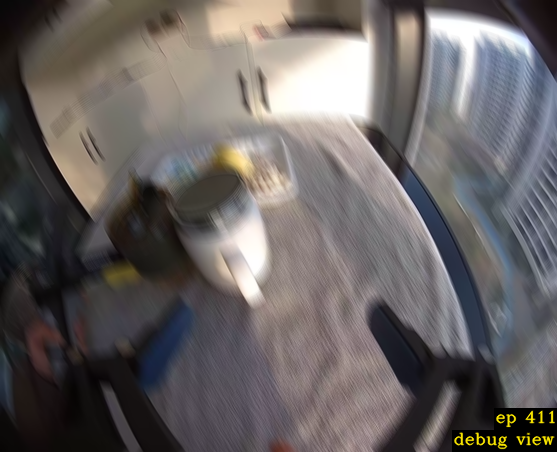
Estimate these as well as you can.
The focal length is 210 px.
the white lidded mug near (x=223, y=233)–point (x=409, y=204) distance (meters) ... 0.299
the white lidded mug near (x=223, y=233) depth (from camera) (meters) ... 0.173
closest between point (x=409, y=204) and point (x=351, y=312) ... point (x=351, y=312)
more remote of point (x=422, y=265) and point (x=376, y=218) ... point (x=376, y=218)
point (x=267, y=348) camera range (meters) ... 0.200
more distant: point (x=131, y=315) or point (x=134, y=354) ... point (x=131, y=315)
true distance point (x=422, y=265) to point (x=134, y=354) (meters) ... 0.303
